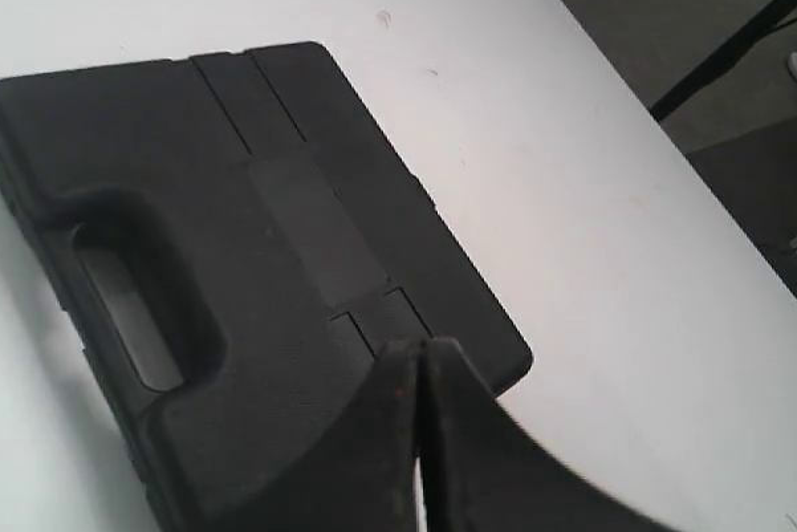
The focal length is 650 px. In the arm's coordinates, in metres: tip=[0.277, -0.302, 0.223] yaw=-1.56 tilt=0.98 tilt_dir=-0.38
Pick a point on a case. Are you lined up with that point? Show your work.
Case: pixel (257, 255)
Spot straight below the gripper: (185, 525)
Error right in the image: about 0.015 m
Error up in the image: about 0.130 m
Image right, in the arm's axes = (cos(yaw), sin(yaw)) = (cos(-1.56), sin(-1.56)) = (0.011, -1.000)
Image up, in the arm's axes = (-sin(yaw), cos(yaw)) = (1.000, 0.011)
Move = error right * image right + error up * image up = 0.015 * (0.011, -1.000) + 0.130 * (1.000, 0.011) = (0.130, -0.014) m
Target = tip + move = (0.277, -0.302) + (0.130, -0.014) = (0.407, -0.316) m
Distance to move = sqrt(0.130^2 + (-0.014)^2) = 0.131 m
Lined up (within 0.02 m)? 0.131 >= 0.02, so no
